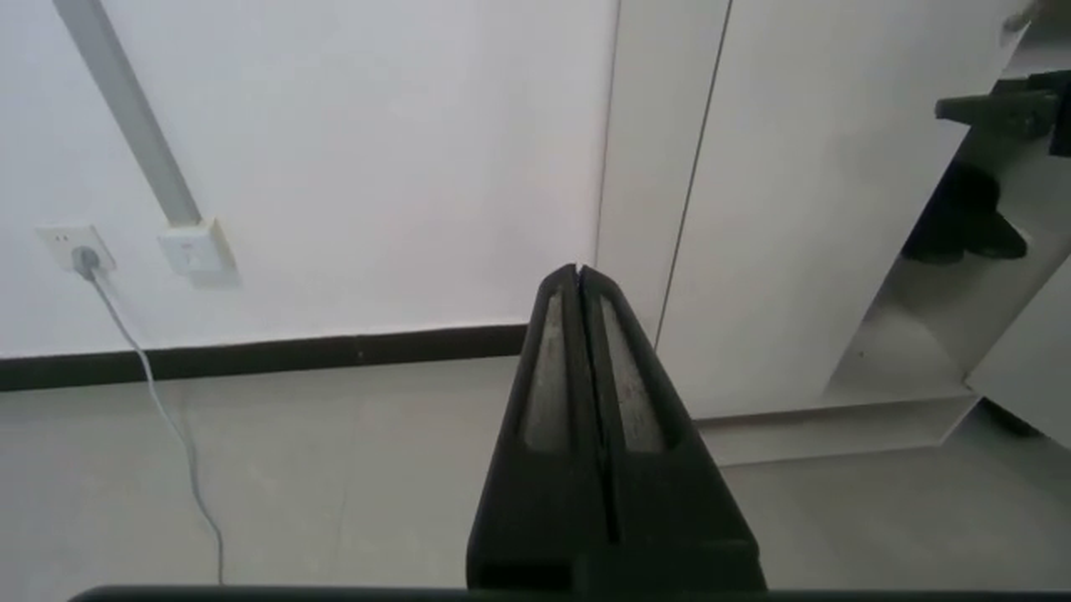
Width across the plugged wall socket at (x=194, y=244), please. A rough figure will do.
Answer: My estimate is 8 cm.
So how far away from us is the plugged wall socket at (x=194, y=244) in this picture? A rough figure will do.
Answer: Its depth is about 75 cm.
